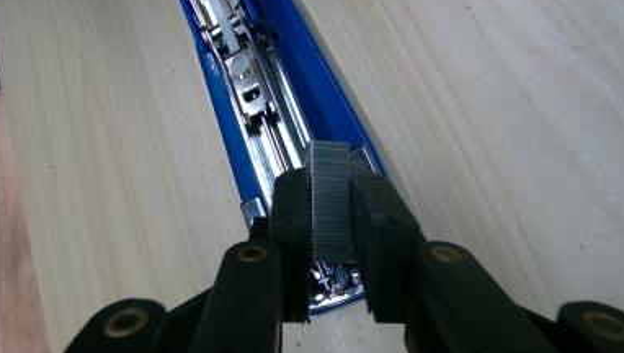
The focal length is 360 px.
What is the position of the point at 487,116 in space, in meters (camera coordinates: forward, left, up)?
(0.130, -0.063, 0.021)

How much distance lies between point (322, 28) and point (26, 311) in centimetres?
21.5

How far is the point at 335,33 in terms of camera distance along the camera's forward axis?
150mm

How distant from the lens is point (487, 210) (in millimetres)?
127

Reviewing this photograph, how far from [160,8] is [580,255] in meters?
0.210

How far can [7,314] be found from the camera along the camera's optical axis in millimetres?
191

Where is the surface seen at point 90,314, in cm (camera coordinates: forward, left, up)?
(17.5, 11.3, -7.0)

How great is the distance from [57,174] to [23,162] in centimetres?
3.0

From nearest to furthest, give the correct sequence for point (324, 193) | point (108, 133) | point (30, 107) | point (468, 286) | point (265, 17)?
point (468, 286) → point (324, 193) → point (265, 17) → point (108, 133) → point (30, 107)

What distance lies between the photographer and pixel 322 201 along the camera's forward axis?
97mm

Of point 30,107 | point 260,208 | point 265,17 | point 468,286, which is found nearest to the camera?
point 468,286

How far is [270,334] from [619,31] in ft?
0.478

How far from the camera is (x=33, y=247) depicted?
192mm

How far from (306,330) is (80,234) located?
131 millimetres

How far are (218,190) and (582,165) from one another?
0.452ft

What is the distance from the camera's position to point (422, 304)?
0.069m

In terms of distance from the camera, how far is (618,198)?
0.116 m

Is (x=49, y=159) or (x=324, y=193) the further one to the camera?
(x=49, y=159)

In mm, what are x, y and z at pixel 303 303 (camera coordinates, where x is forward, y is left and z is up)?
(77, 2, -27)

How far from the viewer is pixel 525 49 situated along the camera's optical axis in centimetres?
12.8

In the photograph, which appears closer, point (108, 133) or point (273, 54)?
point (273, 54)

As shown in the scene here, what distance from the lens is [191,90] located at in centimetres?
16.9

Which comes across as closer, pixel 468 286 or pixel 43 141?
pixel 468 286
